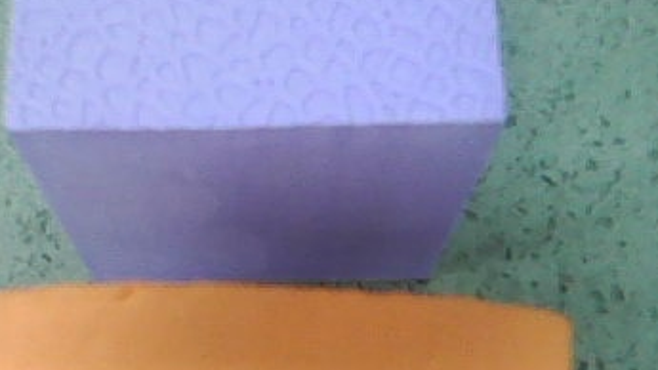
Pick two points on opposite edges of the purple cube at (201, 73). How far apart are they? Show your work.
True size: about 5.9 cm
Edges: (8, 73), (500, 73)
Size in pixels = 500 - 8 = 492 px
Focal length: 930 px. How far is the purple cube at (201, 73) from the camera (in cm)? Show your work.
Distance = focal length * true size / size in pixels = 930 * 5.9 / 492 = 11.2 cm
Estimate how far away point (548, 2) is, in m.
0.184
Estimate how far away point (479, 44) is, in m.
0.113
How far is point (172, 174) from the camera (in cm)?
12.3
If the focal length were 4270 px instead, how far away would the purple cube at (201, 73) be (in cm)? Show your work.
Distance = focal length * true size / size in pixels = 4270 * 5.9 / 492 = 51.2 cm
